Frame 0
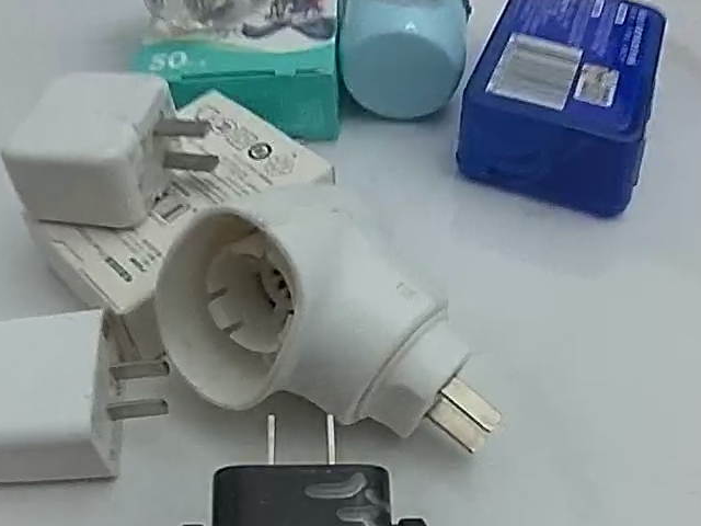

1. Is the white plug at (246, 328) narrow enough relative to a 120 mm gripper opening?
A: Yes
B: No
A
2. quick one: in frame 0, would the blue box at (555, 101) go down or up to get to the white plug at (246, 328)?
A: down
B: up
A
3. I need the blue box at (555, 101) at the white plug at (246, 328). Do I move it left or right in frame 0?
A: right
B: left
B
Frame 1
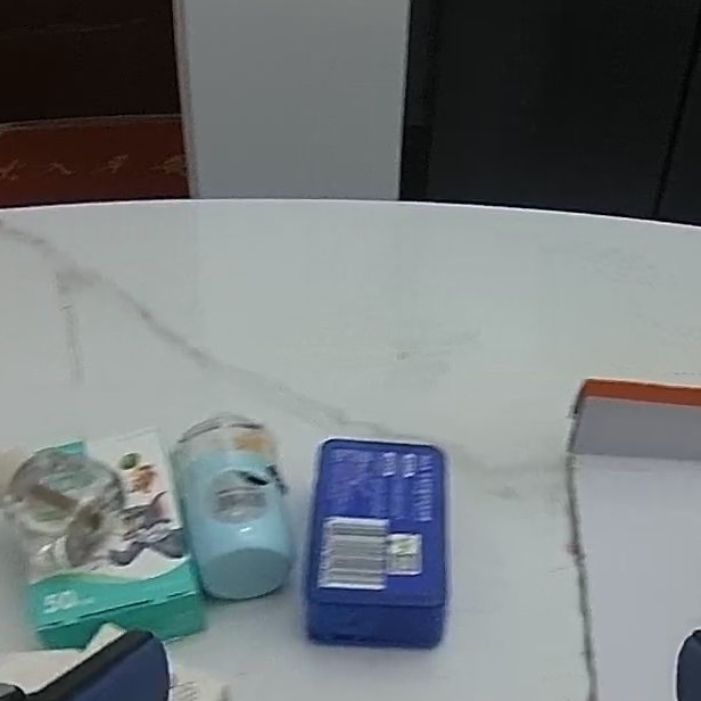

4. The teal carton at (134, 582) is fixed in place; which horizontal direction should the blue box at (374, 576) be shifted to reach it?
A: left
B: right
A
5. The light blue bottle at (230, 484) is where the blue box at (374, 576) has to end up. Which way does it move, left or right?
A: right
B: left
B
